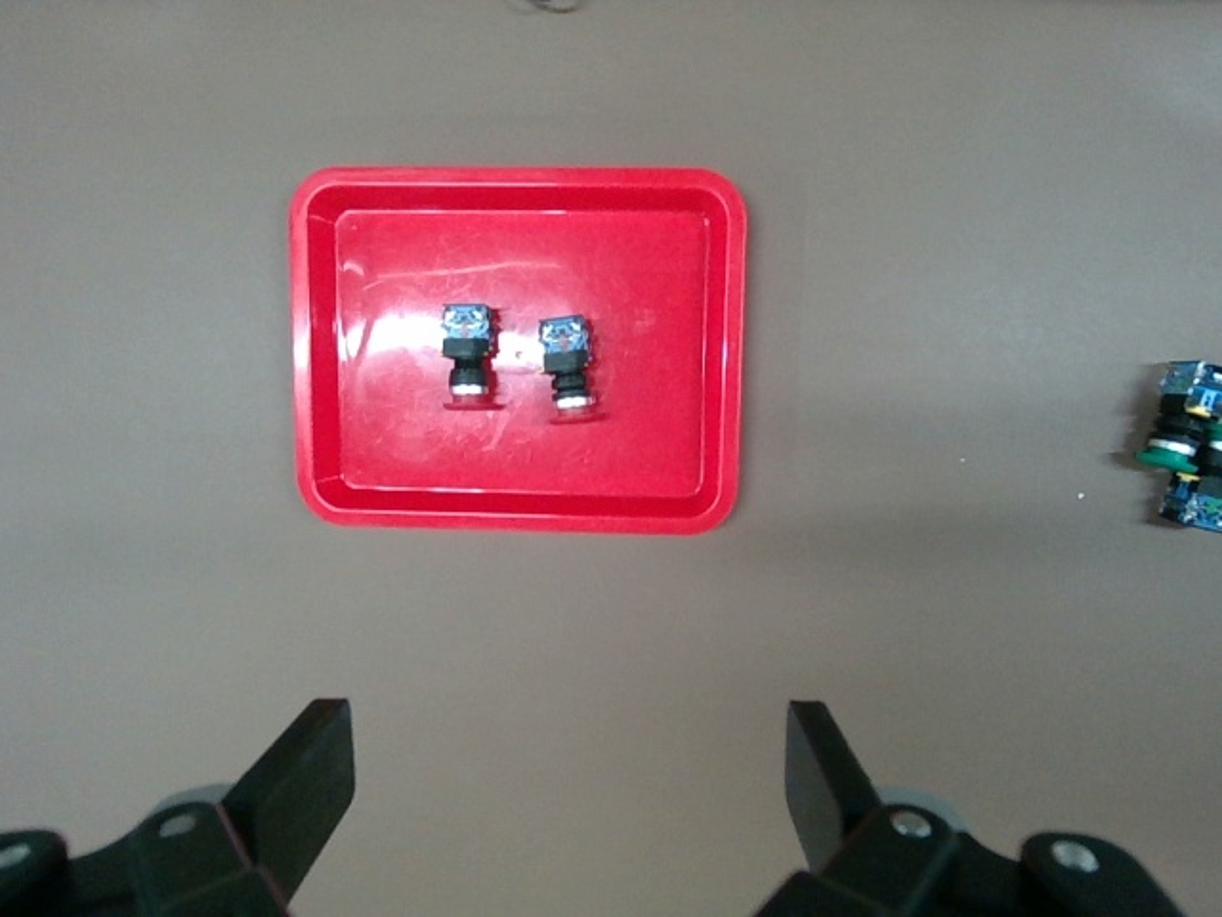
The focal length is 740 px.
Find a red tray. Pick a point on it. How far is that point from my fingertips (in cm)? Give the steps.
Where the fingertips would meet: at (570, 746), depth: about 16.4 cm
Red tray: at (650, 383), depth: about 57.0 cm
Forward = object depth - fingertip depth = 57.0 - 16.4 = 40.6 cm
Right of the fingertips: about 3.6 cm
Down from the fingertips: about -12.7 cm
Straight-line distance = sqrt(forward^2 + right^2 + down^2) = sqrt(40.6^2 + 3.6^2 + (-12.7)^2) = 42.7 cm
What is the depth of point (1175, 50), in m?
0.528
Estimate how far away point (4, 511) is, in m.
0.604
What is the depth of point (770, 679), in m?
0.595
